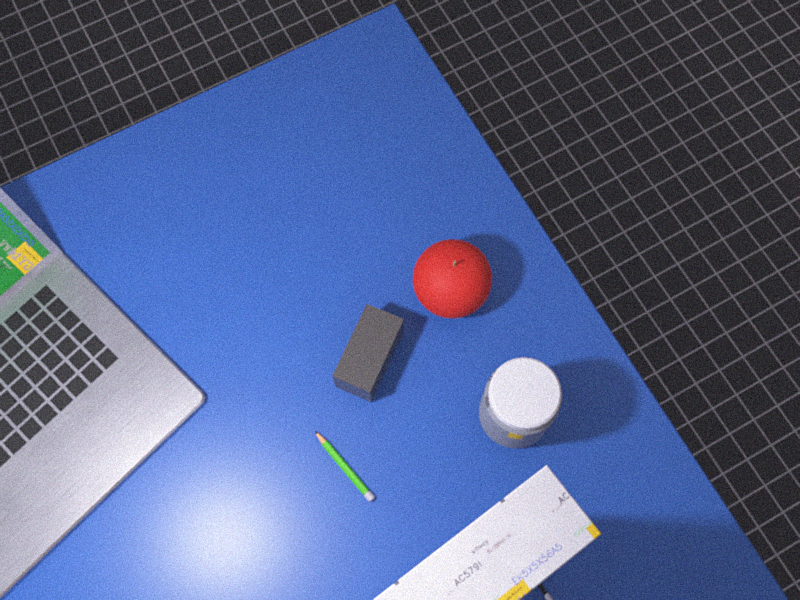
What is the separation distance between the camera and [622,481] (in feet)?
2.835

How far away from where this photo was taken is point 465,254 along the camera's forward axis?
0.866m

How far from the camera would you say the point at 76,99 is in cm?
180.5

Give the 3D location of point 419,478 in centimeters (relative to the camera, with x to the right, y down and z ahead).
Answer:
(1.8, 16.9, 86.6)

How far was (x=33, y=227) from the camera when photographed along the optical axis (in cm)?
89.6

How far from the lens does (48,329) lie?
0.903 meters

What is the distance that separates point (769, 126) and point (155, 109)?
1.199 metres

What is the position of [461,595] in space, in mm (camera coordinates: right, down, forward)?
(38, 182, 562)

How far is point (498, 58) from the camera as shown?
6.006ft

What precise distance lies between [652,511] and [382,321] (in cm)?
30.9

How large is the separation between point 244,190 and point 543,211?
87.2 cm

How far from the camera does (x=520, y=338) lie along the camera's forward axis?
91.1 centimetres

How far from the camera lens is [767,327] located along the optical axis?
1.643 m

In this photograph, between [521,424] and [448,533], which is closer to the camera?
[521,424]

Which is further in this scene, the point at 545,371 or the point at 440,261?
the point at 440,261

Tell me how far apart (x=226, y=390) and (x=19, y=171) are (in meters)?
1.079

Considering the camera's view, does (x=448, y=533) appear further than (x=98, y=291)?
No
